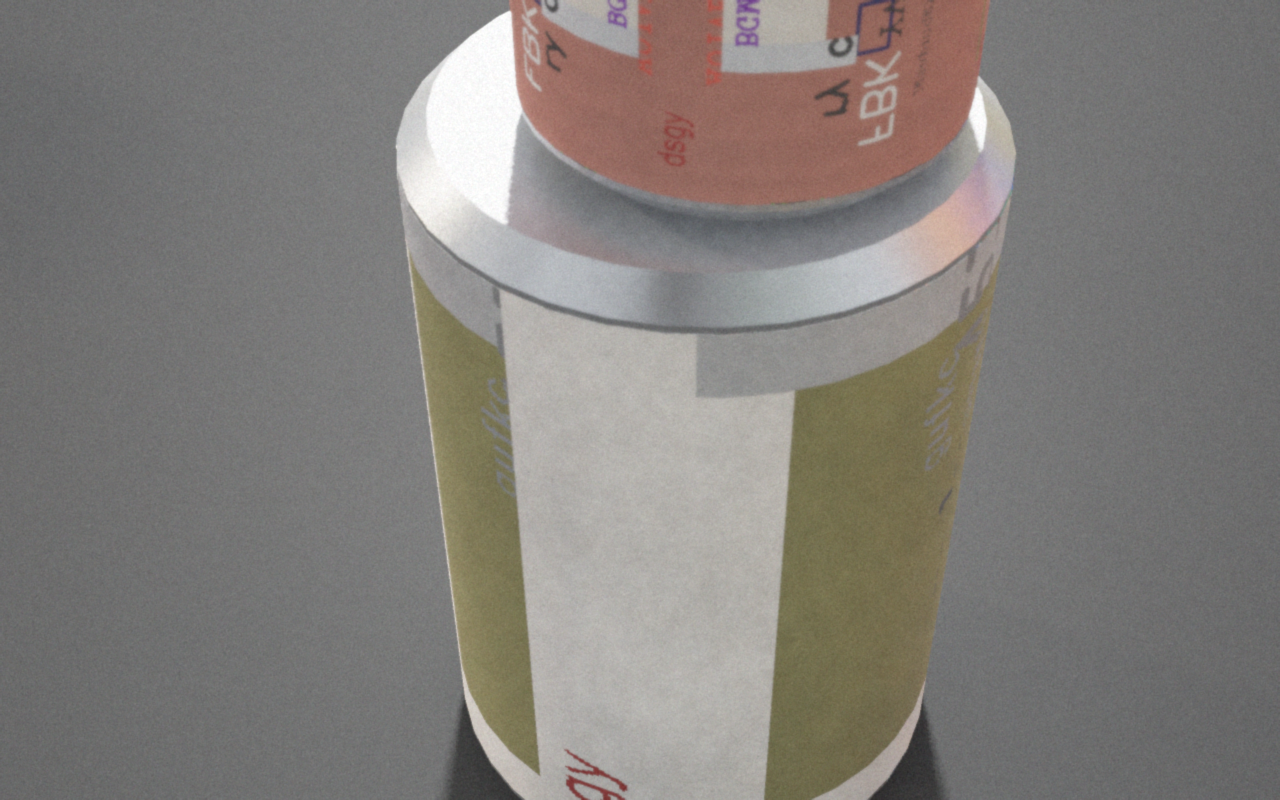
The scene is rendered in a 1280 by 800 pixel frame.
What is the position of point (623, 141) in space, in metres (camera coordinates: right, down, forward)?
(-0.002, -0.027, 0.170)

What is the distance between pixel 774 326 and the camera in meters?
0.17

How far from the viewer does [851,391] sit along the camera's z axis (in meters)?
0.18

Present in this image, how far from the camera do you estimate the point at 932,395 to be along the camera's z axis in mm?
191

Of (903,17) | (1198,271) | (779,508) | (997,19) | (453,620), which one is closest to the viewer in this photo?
(903,17)

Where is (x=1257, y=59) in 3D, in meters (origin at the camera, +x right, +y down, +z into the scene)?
(0.155, -0.085, 0.410)

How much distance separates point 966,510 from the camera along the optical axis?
0.972 feet

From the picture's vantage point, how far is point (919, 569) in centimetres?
21.5

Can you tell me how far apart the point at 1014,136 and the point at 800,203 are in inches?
9.06

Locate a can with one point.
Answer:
(690, 452)

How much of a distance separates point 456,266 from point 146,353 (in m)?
0.17

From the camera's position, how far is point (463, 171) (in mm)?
184

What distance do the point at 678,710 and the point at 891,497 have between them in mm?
42

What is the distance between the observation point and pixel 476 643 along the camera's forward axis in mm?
232

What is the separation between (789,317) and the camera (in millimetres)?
170

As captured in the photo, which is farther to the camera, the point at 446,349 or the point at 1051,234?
the point at 1051,234

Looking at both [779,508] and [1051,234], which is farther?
[1051,234]
